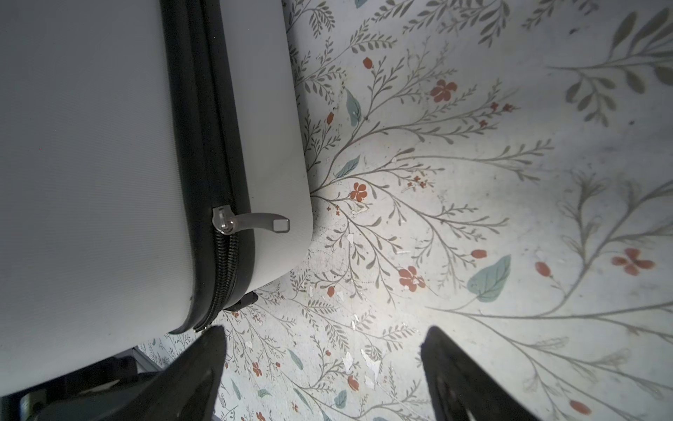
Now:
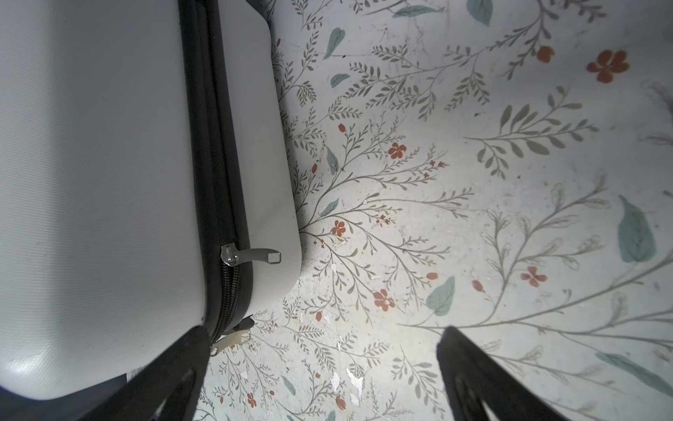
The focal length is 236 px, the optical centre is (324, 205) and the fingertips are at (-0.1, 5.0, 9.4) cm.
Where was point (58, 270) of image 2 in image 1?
out of view
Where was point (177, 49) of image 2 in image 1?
out of view
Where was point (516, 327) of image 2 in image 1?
[593, 323]
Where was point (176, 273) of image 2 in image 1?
[151, 242]
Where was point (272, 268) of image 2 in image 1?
[278, 237]
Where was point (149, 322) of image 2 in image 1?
[117, 305]
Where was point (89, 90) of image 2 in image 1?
out of view
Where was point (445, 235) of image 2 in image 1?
[503, 203]
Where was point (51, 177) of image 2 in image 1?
out of view
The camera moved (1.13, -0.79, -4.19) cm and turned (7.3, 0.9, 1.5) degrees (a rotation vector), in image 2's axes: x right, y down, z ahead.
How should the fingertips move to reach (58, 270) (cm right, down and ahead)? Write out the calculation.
Same point in image 1: out of view, so can't triangulate
Depth by eye ≈ 11.2 cm
Right of the camera ≈ -12.7 cm
Down from the camera ≈ 2.9 cm
From the fingertips = (right, down, depth) - fingertips = (-12.7, 2.9, 11.2) - (-0.1, 5.0, 9.4) = (-12.6, -2.1, 1.8) cm
Between the fingers? no
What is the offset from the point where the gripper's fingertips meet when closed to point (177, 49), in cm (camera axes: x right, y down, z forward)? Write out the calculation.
Same point in image 1: out of view, so can't triangulate
Depth by eye ≈ 16.4 cm
Right of the camera ≈ -10.3 cm
Down from the camera ≈ -10.2 cm
From the fingertips = (right, down, depth) - fingertips = (-10.3, -10.2, 16.4) - (-0.1, 5.0, 9.4) = (-10.2, -15.2, 7.0) cm
Between the fingers? no
